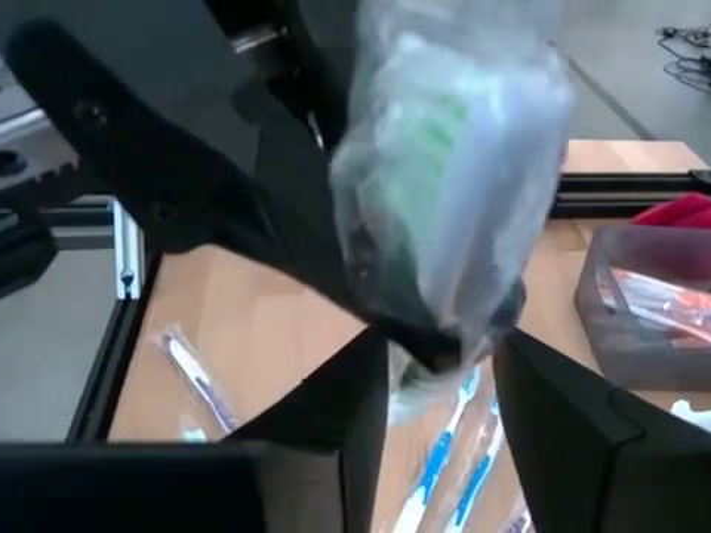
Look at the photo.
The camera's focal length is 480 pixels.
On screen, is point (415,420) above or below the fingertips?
Below
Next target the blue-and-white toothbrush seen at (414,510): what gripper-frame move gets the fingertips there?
Left by 0.2 centimetres, down by 22.3 centimetres, forward by 15.7 centimetres
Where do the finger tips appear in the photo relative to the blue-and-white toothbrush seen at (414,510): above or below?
Above
